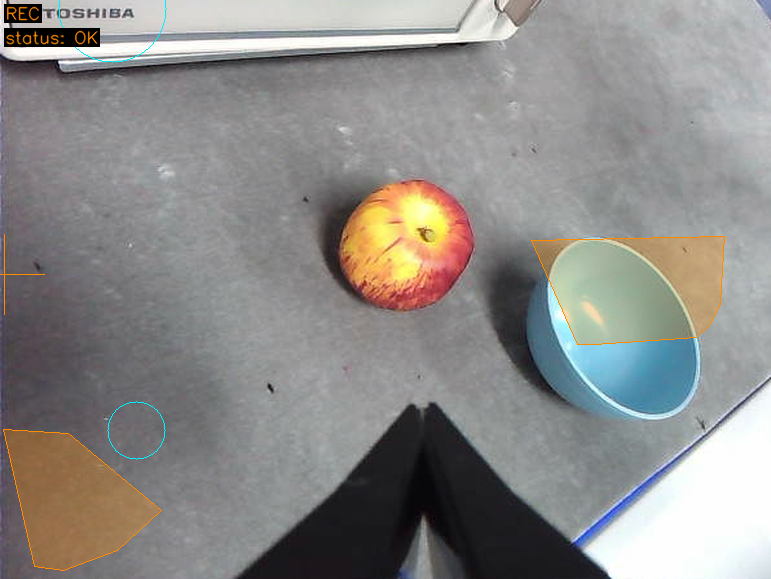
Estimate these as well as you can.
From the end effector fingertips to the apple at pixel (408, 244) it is 8 inches.
